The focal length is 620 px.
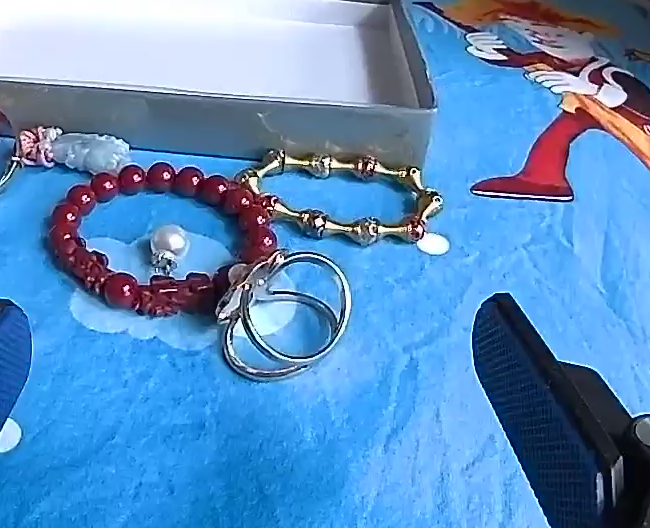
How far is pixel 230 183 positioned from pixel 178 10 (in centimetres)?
19.5

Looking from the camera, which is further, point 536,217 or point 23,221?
point 536,217

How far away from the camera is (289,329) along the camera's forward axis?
0.20m

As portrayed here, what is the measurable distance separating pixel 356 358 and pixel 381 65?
0.686 ft

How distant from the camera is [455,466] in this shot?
16.9 cm

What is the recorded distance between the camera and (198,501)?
0.15 m

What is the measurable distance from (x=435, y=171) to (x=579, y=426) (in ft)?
0.68

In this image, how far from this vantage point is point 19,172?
0.24 metres

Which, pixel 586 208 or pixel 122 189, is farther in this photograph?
pixel 586 208

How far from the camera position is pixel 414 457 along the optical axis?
170 mm

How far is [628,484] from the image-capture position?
0.07 meters

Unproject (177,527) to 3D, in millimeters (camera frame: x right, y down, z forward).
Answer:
(-35, 69, 146)

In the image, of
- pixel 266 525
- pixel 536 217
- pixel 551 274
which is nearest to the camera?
pixel 266 525

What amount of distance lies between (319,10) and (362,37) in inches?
1.40

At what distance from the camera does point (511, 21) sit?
44.2cm

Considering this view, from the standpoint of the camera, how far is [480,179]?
0.28m

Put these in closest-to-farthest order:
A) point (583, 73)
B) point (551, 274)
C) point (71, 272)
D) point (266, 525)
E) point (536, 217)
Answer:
point (266, 525) < point (71, 272) < point (551, 274) < point (536, 217) < point (583, 73)

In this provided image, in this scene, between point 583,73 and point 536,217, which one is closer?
point 536,217

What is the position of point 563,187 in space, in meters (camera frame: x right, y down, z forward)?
(0.115, -0.033, 0.279)

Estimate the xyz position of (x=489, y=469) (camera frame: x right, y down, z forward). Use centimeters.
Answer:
(4.8, 6.1, 16.8)

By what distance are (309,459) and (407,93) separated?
0.21m

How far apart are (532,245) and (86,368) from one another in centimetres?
17.5

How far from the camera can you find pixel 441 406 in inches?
7.26
